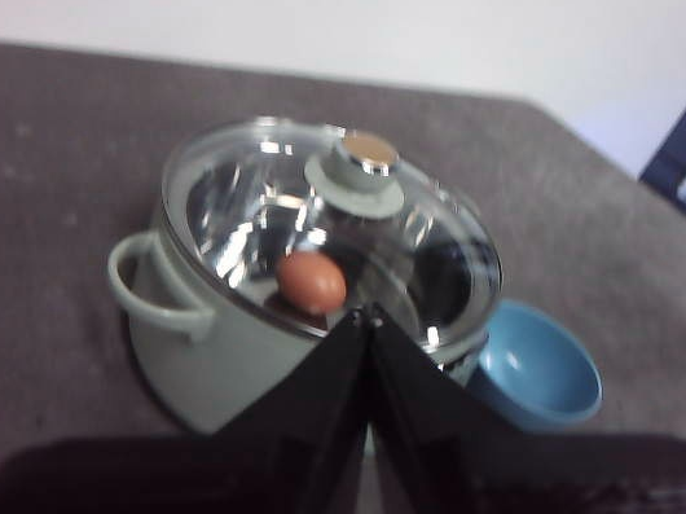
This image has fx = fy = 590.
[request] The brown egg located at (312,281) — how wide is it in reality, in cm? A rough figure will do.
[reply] Just about 5cm.
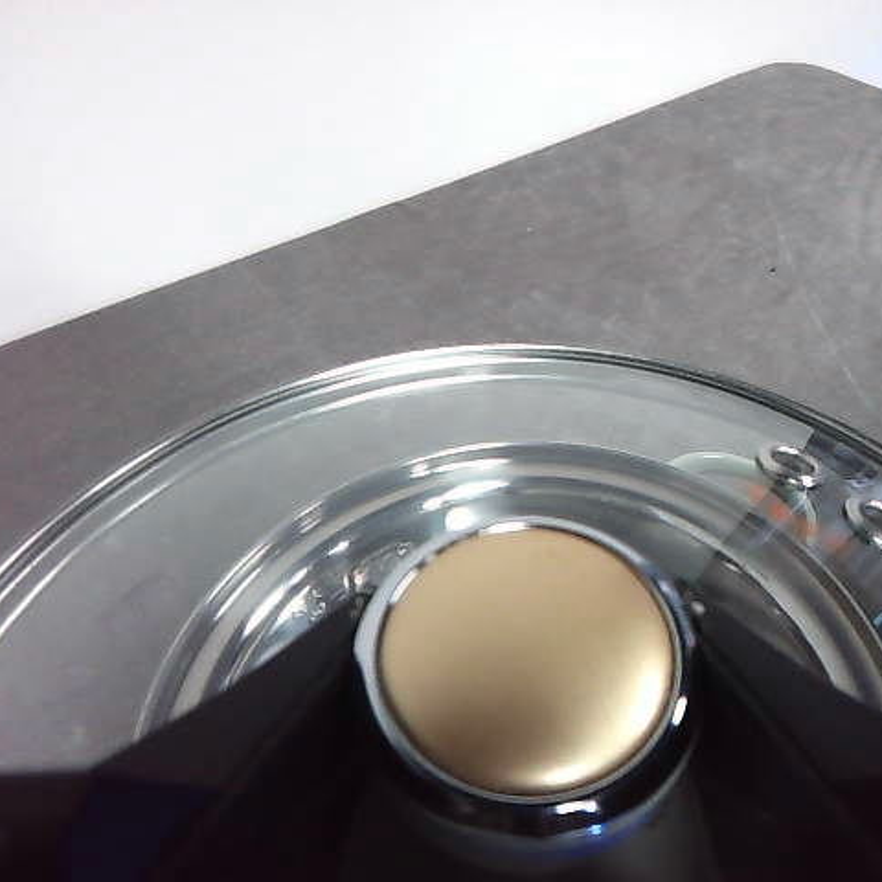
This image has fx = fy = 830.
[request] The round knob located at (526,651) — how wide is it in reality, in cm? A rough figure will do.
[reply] Just about 4cm.
